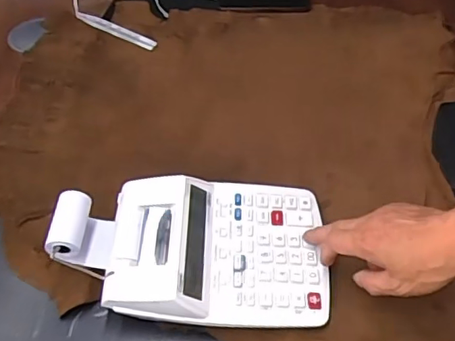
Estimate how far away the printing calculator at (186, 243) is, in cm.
53.9
